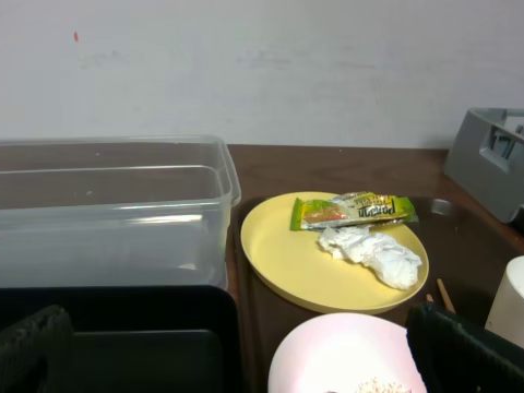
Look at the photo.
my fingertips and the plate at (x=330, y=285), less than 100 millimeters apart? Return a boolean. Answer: False
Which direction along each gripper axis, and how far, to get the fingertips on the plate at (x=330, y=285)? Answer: Right by 87 millimeters, down by 148 millimeters, forward by 191 millimeters
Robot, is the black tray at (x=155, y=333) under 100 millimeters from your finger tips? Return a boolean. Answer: False
